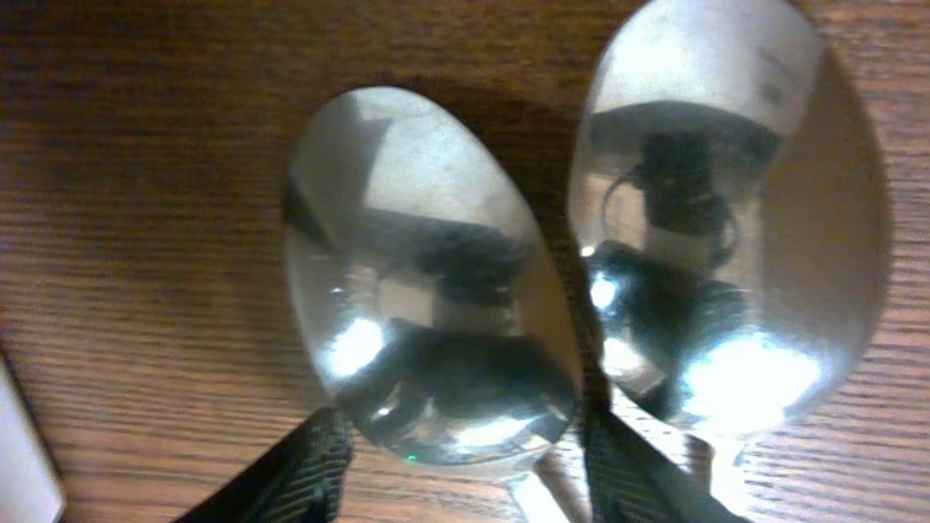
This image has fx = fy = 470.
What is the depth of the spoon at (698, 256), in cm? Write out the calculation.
Real size ~ 4.3 cm
Endpoints: (583, 256), (887, 256)
Apparent size = 887 - 583 = 304 px
Depth = focal length * real size / apparent size = 470 * 4.3 / 304 = 6.6 cm
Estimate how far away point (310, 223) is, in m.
0.072
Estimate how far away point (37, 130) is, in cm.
7.5
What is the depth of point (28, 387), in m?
0.103
